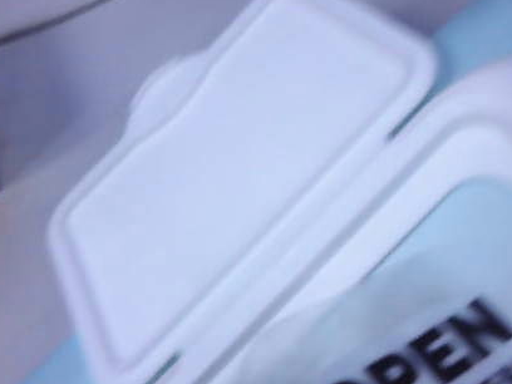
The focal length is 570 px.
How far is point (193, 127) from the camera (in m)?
0.147
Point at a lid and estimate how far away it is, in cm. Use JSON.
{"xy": [251, 131], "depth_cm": 13.5}
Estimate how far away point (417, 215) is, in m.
0.106
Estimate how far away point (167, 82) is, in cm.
16.0
